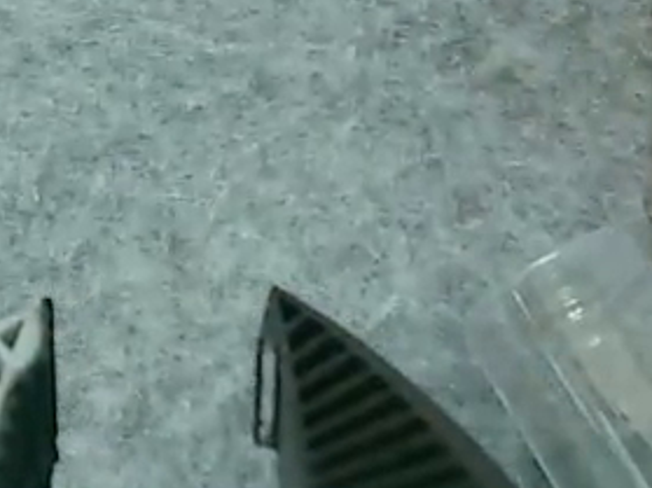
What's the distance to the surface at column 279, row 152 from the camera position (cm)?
24.2

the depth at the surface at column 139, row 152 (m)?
0.236

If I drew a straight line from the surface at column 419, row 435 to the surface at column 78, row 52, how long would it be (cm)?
16.6

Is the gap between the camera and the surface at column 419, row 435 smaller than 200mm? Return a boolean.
True

